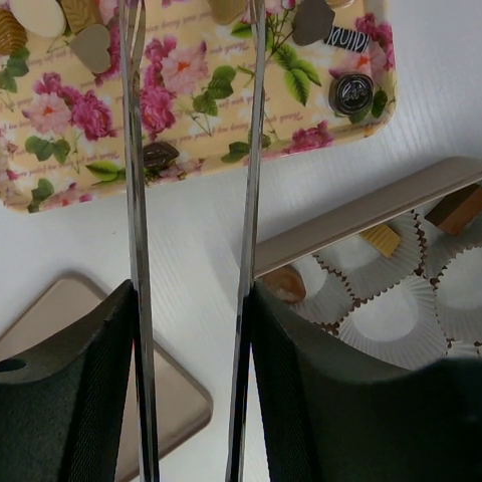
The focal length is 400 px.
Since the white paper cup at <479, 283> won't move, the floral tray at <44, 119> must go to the right in the image to meet it.
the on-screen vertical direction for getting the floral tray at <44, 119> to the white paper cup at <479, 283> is down
